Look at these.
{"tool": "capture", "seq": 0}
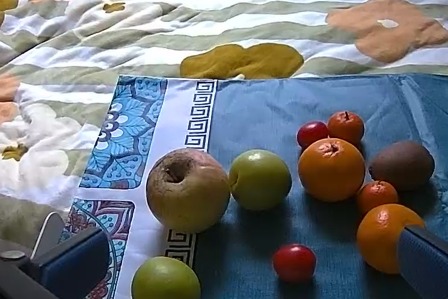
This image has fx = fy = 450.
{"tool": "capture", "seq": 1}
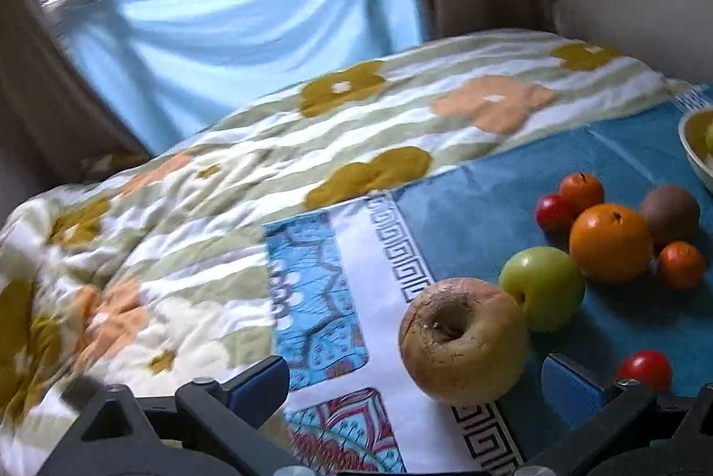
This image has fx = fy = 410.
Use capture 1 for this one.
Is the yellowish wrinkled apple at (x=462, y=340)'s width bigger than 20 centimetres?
No
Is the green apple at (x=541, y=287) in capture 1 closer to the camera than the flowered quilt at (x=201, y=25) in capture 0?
Yes
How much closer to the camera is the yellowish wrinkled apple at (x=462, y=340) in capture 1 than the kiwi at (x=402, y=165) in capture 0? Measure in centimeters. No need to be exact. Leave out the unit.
20
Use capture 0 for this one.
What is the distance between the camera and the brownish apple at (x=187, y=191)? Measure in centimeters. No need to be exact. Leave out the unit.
36
